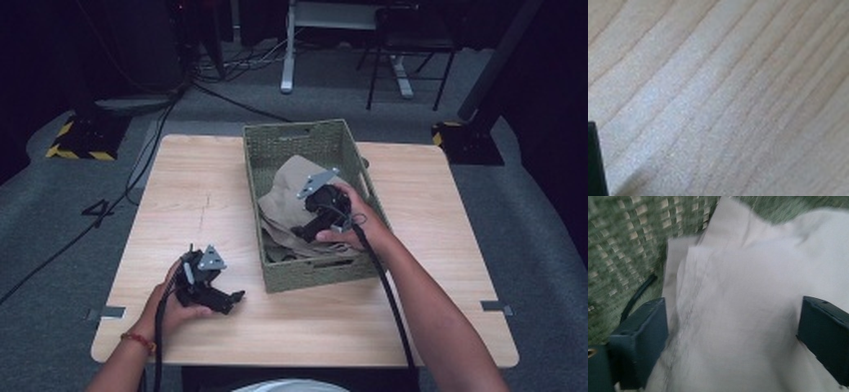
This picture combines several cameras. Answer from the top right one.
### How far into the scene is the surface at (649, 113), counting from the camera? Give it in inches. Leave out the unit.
4.3

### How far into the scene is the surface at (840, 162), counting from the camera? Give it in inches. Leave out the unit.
3.8

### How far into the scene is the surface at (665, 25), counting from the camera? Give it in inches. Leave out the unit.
4.8

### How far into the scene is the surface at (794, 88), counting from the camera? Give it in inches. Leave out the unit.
4.2

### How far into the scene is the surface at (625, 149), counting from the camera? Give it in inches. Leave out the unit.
4.1

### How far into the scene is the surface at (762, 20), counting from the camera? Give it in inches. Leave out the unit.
4.7

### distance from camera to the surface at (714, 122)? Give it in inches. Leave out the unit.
4.2

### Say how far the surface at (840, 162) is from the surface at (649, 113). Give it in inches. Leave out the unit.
2.0

